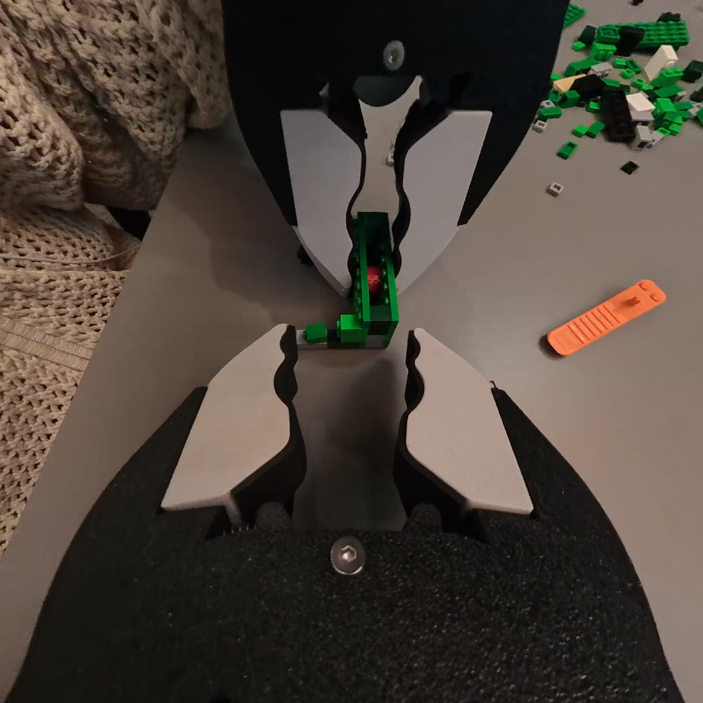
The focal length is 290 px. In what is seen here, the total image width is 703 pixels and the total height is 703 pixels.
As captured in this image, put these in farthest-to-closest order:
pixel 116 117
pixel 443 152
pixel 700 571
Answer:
pixel 116 117 > pixel 700 571 > pixel 443 152

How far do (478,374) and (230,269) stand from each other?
151 mm

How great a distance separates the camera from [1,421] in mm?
174

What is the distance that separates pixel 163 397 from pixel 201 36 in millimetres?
181

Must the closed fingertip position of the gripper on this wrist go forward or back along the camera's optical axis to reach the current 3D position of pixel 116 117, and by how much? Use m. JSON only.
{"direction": "forward", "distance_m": 0.075}

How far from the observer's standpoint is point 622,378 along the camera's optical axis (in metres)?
0.158

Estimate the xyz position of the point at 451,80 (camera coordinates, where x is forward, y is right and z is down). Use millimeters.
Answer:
(94, 32, -86)

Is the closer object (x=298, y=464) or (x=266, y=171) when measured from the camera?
(x=298, y=464)

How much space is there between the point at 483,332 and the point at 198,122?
241mm

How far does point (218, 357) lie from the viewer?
0.157 metres

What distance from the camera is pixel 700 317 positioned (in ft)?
0.565

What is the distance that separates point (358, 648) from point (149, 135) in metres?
0.293

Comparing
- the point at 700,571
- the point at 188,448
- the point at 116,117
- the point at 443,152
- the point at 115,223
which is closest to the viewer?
the point at 188,448

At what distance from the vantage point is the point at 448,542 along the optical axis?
5.1 centimetres

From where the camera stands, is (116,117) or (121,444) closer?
(121,444)

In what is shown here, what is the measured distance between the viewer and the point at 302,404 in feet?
0.492

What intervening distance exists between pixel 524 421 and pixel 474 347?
88 millimetres

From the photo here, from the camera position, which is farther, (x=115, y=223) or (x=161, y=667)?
(x=115, y=223)

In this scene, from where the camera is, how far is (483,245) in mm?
189

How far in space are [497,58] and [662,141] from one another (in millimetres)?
260

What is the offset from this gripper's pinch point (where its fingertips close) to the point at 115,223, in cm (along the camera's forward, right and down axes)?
(24.5, -31.1, -15.9)

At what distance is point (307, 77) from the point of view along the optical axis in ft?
0.281

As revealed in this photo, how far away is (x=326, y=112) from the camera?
3.69 inches

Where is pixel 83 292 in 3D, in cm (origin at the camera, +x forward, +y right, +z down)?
(20.6, -18.7, -4.1)

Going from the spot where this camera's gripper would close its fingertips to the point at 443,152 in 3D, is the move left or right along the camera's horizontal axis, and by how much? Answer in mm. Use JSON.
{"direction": "right", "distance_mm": 32}

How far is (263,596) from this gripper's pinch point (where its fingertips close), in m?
0.110

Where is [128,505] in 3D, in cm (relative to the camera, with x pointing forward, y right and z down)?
(6.0, -4.5, 3.1)
